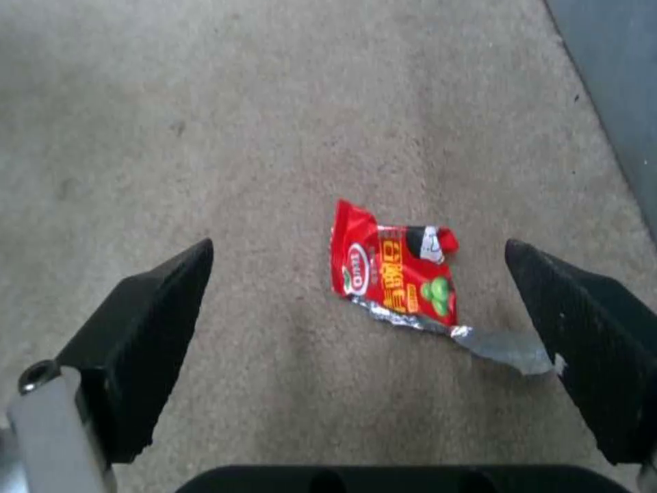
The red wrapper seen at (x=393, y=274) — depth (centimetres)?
16.8 centimetres

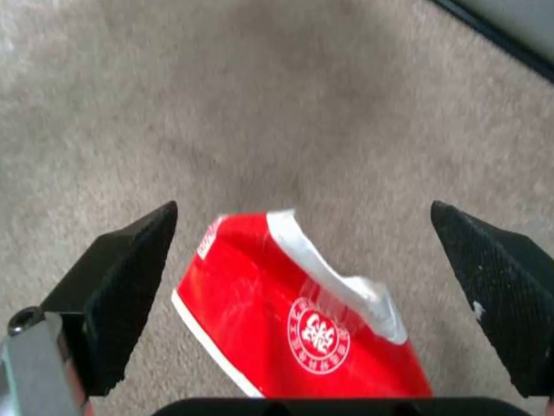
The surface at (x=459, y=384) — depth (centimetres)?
19.7 centimetres

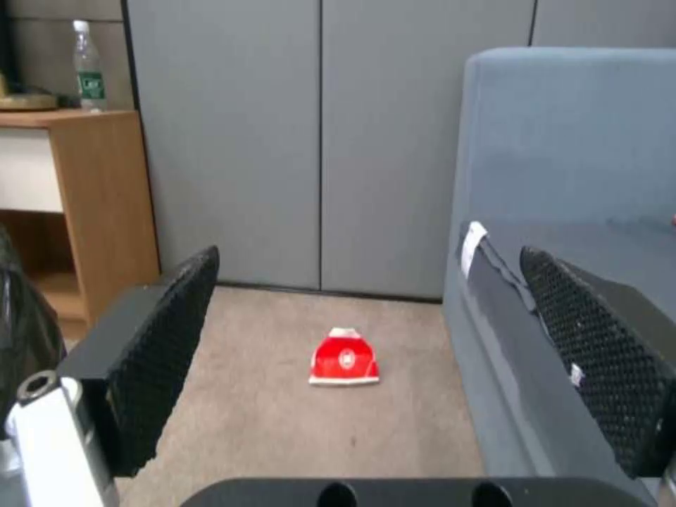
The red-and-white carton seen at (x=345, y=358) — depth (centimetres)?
86.3 centimetres

